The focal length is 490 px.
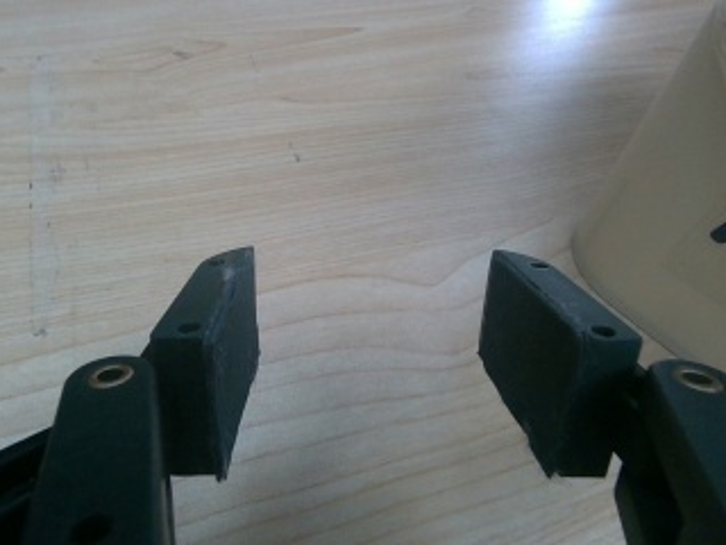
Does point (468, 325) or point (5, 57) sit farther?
point (5, 57)

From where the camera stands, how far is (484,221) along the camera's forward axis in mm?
186

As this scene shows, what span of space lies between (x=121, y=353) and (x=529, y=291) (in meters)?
0.113

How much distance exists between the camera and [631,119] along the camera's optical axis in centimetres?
23.5

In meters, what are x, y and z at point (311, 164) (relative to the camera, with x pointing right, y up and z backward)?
(-0.020, 0.043, -0.194)

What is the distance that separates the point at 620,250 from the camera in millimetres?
160

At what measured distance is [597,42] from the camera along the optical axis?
0.275 m

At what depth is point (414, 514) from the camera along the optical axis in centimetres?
12.4

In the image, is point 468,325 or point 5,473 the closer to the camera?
point 5,473

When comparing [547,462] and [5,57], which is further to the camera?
[5,57]

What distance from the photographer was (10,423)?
0.124 m

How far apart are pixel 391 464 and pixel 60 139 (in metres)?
0.174

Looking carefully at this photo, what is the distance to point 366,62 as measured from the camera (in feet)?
0.791

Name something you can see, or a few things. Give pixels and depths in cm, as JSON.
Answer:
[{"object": "white container", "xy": [706, 194], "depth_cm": 13.2}]

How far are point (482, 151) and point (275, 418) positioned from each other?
5.50 inches

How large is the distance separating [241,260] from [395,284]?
78mm

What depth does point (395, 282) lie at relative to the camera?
6.52 inches

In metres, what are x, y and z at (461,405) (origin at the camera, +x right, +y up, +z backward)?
(0.028, -0.038, -0.143)
